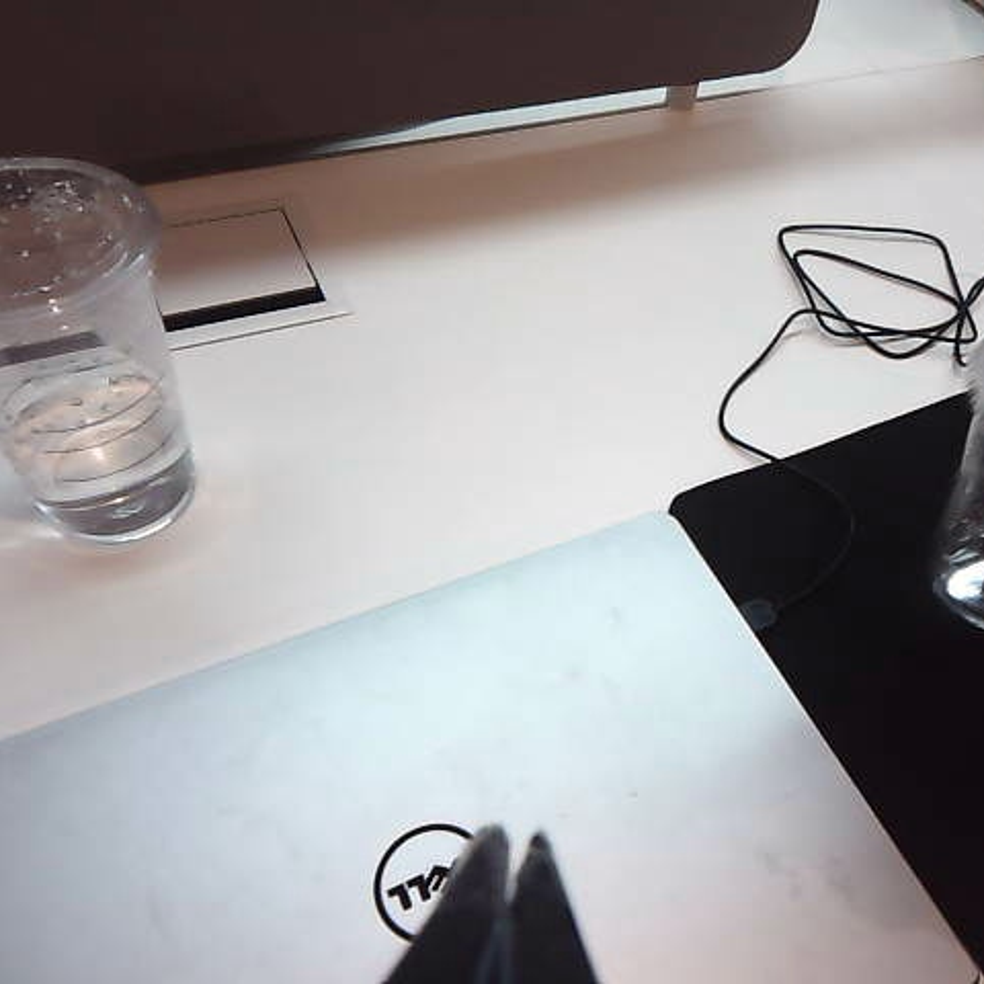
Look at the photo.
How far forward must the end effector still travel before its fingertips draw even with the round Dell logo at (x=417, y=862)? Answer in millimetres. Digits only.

164

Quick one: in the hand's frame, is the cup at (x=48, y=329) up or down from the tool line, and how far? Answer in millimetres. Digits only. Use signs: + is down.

27

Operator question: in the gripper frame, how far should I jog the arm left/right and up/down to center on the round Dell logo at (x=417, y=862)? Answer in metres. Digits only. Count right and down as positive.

(-0.060, 0.198)

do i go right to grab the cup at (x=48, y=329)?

no

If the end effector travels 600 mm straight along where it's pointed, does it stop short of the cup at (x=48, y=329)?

no

